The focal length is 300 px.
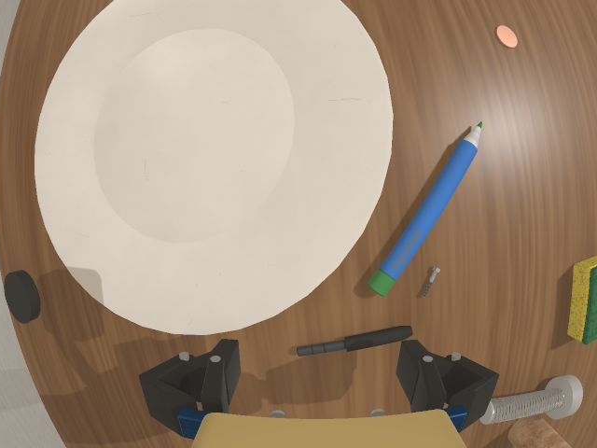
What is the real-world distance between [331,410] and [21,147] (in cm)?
33.7

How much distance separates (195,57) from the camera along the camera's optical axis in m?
0.163

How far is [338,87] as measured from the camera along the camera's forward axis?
15.2 cm

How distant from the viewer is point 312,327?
175 mm

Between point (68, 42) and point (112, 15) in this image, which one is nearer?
point (112, 15)

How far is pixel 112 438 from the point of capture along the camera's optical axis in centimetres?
19.5

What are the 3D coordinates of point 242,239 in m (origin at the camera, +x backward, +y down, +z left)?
(-0.167, 0.009, 0.032)

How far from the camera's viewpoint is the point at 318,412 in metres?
0.179

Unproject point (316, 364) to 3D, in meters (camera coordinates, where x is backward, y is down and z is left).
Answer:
(-0.177, 0.090, -0.012)

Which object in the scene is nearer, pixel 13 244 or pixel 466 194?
pixel 466 194

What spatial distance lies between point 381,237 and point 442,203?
41mm

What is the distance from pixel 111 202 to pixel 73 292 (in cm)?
8.7

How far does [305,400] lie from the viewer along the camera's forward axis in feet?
0.588

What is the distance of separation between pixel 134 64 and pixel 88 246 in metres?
0.129

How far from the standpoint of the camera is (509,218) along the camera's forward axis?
6.44 inches

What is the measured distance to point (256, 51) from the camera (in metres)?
0.161
